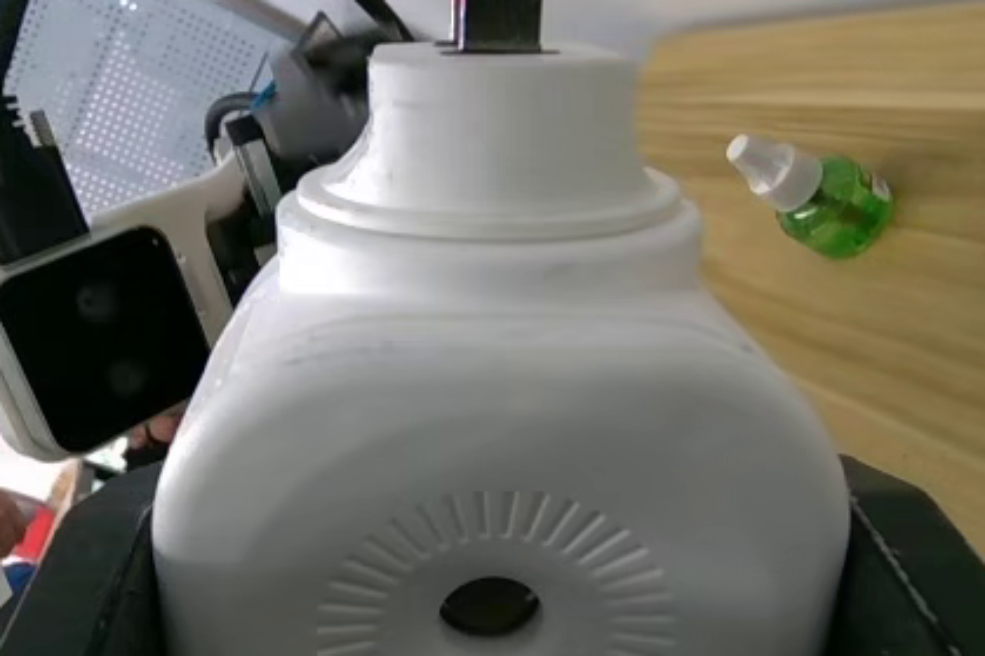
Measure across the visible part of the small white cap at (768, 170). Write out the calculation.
Real span ≈ 4.4 cm
Endpoints: (726, 151), (814, 191)
Span in the image = sqrt((814 - 726)^2 + (191 - 151)^2) = 97 px
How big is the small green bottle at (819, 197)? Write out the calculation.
Real span ≈ 8.1 cm
Endpoints: (730, 144), (877, 232)
Span in the image = sqrt((877 - 730)^2 + (232 - 144)^2) = 171 px
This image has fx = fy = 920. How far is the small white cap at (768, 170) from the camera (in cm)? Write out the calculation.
Depth = focal length * real span / span in the image = 920 * 4.4 / 97 = 41.7 cm
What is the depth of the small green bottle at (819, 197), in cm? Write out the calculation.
Depth = focal length * real span / span in the image = 920 * 8.1 / 171 = 43.6 cm
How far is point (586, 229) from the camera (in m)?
0.07
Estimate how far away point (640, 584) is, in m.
0.07
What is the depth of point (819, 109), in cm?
50.1
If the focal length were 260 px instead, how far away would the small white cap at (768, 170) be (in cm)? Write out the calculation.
Depth = focal length * real span / span in the image = 260 * 4.4 / 97 = 11.8 cm
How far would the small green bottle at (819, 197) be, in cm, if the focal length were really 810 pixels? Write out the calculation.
Depth = focal length * real span / span in the image = 810 * 8.1 / 171 = 38.4 cm
